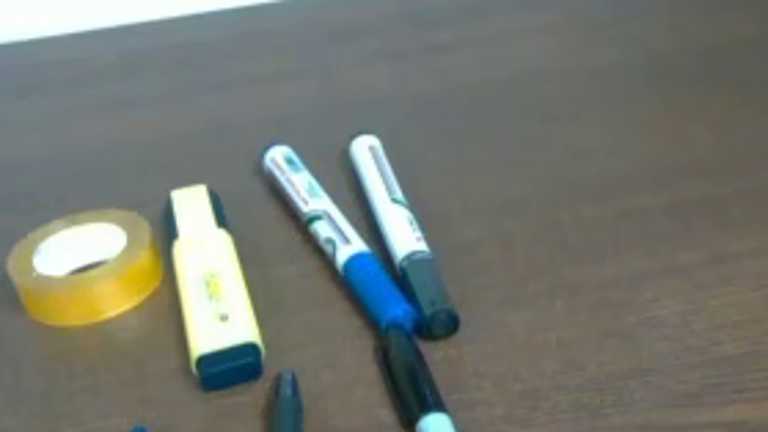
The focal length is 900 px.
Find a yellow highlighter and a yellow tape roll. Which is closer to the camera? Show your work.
Yellow highlighter: pixel (227, 350), depth ≈ 31.9 cm
Yellow tape roll: pixel (86, 265), depth ≈ 36.2 cm
Compare the depths: 31.9 < 36.2
Closer to the camera: yellow highlighter
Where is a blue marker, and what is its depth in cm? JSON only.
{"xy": [392, 312], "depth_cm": 33.2}
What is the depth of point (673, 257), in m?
0.369
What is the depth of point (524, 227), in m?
0.387
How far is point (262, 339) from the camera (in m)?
0.342
